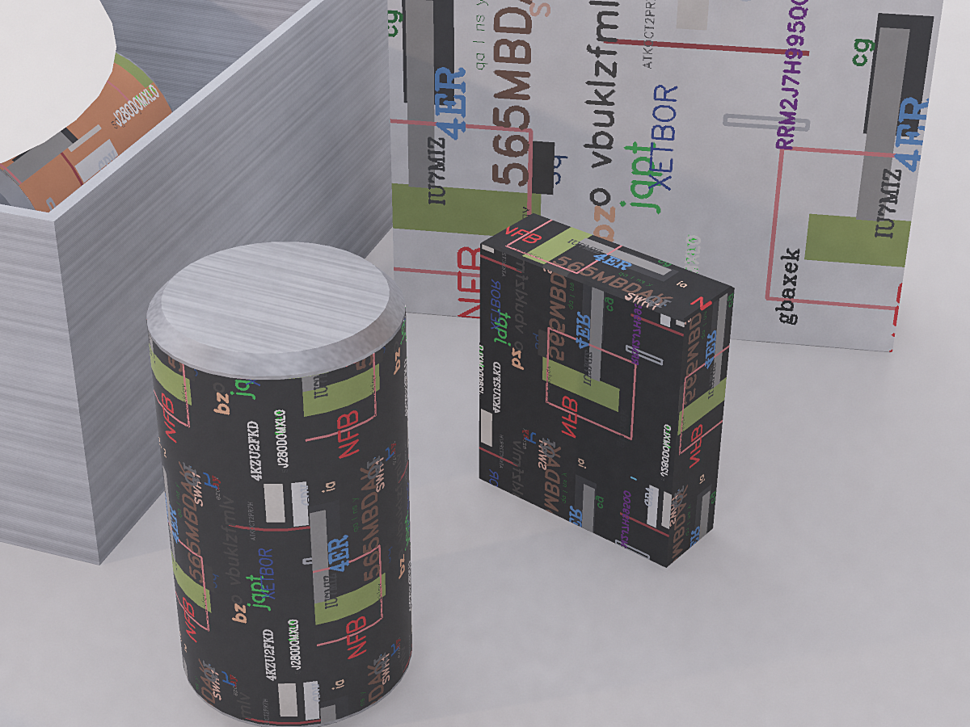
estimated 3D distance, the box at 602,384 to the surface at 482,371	4.9cm
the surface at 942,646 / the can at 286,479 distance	20.8cm
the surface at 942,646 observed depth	53.3cm
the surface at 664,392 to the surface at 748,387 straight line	12.8cm
